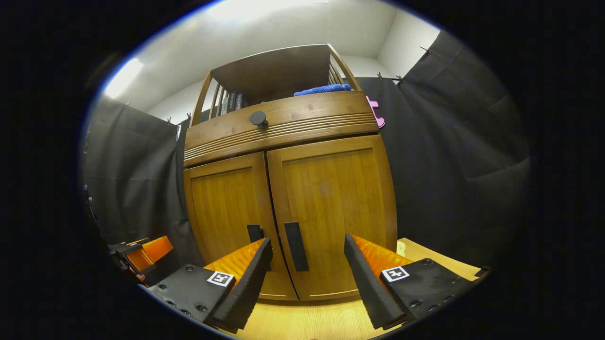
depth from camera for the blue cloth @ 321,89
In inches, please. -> 15.2in
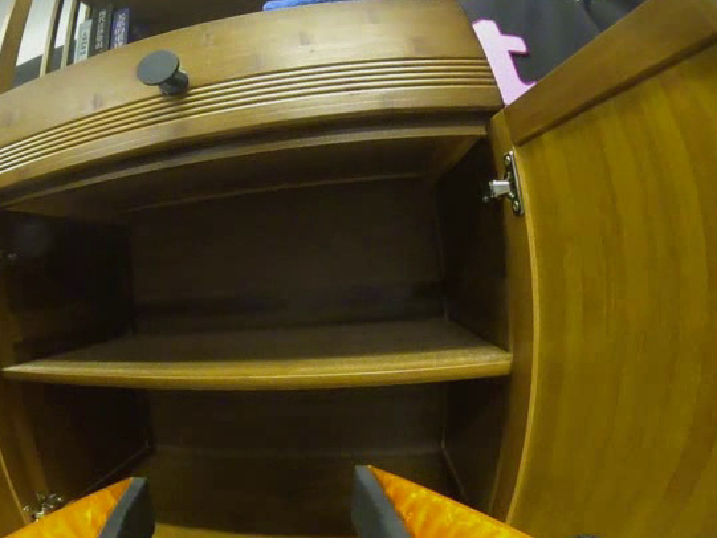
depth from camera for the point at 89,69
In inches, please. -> 14.2in
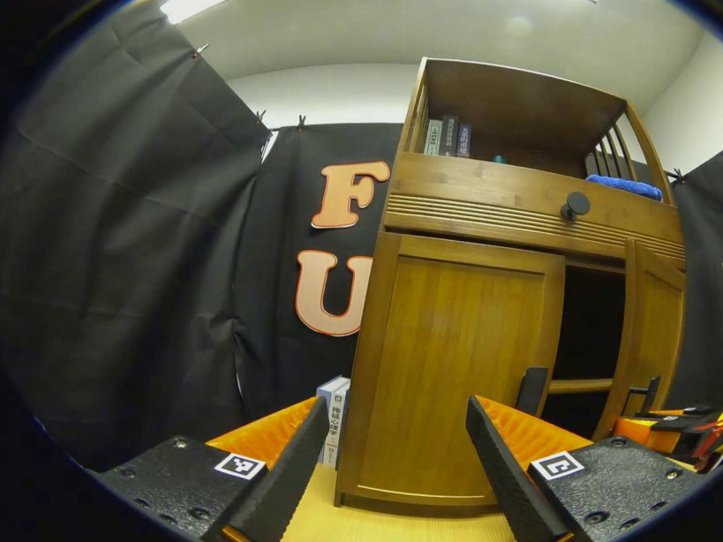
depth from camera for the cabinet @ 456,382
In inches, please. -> 11.8in
